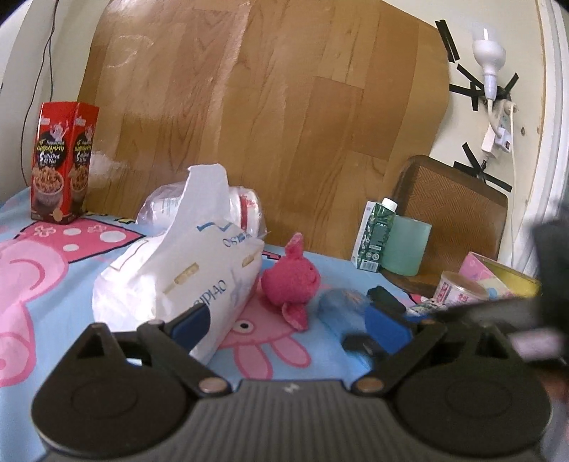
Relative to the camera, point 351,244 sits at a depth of 52 centimeters.
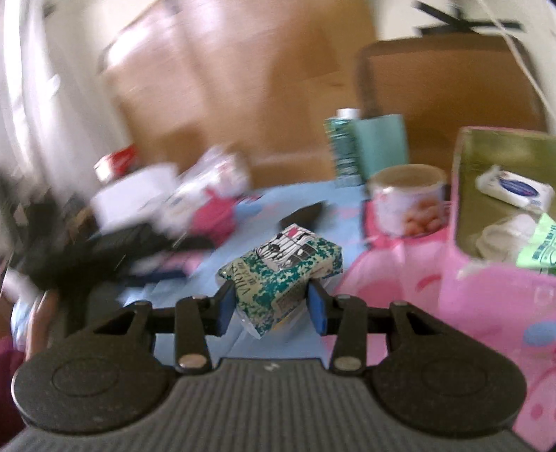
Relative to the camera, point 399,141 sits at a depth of 34 centimeters.
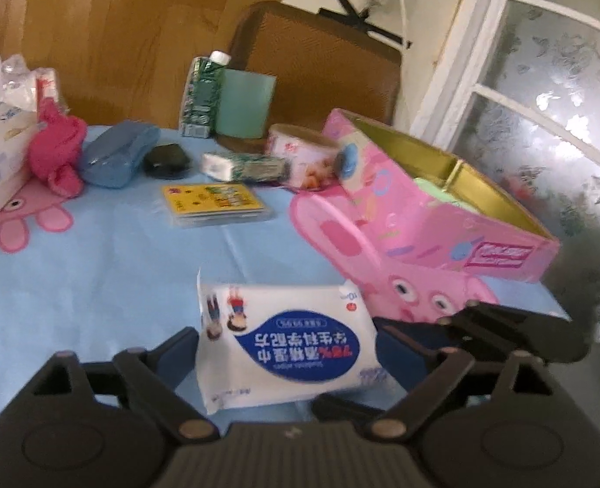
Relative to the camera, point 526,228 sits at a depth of 43 centimeters.
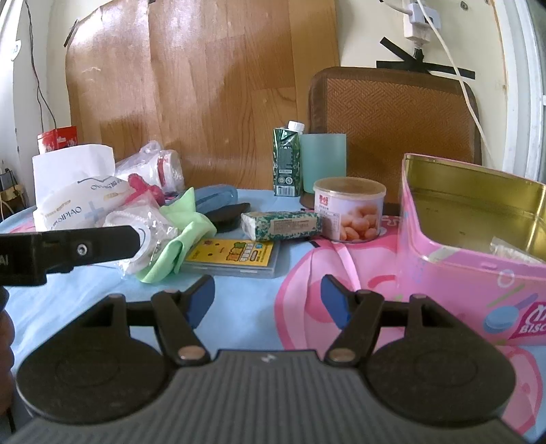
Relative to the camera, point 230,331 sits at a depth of 14 centimeters.
